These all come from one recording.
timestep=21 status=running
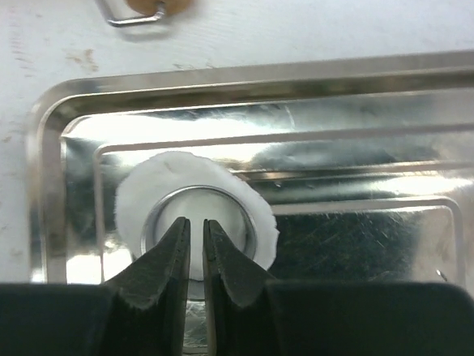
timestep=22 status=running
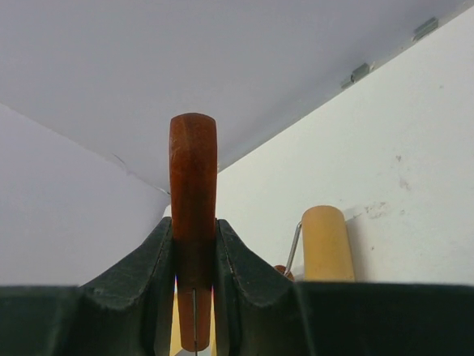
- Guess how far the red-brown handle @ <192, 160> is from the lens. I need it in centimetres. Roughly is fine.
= 10
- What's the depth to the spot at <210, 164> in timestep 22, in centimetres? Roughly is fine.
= 10
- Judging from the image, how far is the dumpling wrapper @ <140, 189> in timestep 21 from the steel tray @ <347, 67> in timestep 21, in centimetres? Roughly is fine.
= 15
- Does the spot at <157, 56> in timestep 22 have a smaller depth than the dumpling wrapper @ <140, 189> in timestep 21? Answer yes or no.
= no
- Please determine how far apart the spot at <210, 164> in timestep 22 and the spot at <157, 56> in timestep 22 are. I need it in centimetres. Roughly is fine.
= 51
